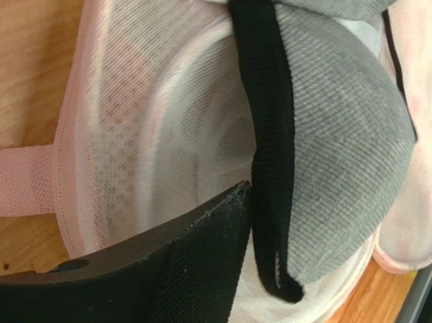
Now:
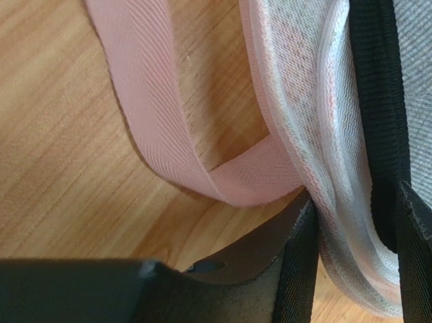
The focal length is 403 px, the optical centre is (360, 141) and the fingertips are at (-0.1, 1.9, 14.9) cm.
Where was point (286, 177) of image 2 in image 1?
[29, 199]
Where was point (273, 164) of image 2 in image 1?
[19, 178]
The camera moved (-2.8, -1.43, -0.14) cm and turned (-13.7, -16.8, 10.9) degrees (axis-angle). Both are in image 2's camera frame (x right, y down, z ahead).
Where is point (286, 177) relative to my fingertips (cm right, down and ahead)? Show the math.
Same point in image 1: (29, 199)
Lens distortion: small
With the camera's turn undone = (29, 199) rotated by (13.7, 16.8, -10.9) degrees = (201, 141)
Shift in x = 201 - 286 = -85 px
Pixels from centre = 201 - 360 = -159 px
Depth = (focal length * move right - pixels from centre * move ahead) / shift = (403 * (-2.8) - (-159) * (-0.14)) / (-85) = (-1128.4 - 22.26) / (-85) = -1150.66 / (-85) = 13.5 cm
Right of the camera = (x - centre x) * depth / focal length = (286 - 360) * 13.5 / 403 = -2.5 cm
Down from the camera = (y - centre y) * depth / focal length = (177 - 141) * 13.5 / 403 = 1.2 cm
Offset = (right, down, depth) - fingertips = (-2.5, 1.2, 13.5) - (-0.1, 1.9, 14.9) = (-2.4, -0.7, -1.4) cm
Would closing now pinch that exact spot? maybe
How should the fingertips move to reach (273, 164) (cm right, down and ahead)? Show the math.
Same point in image 1: (19, 178)
Lens distortion: small
With the camera's turn undone = (19, 178) rotated by (13.7, 16.8, -10.9) degrees = (189, 126)
Shift in x = 189 - 273 = -84 px
Pixels from centre = 189 - 360 = -171 px
Depth = (focal length * move right - pixels from centre * move ahead) / shift = (403 * (-2.8) - (-171) * (-0.14)) / (-84) = (-1128.4 - 23.94) / (-84) = -1152.34 / (-84) = 13.7 cm
Right of the camera = (x - centre x) * depth / focal length = (273 - 360) * 13.7 / 403 = -3.0 cm
Down from the camera = (y - centre y) * depth / focal length = (164 - 141) * 13.7 / 403 = 0.8 cm
Offset = (right, down, depth) - fingertips = (-3.0, 0.8, 13.7) - (-0.1, 1.9, 14.9) = (-2.9, -1.1, -1.2) cm
Would closing now pinch that exact spot? maybe
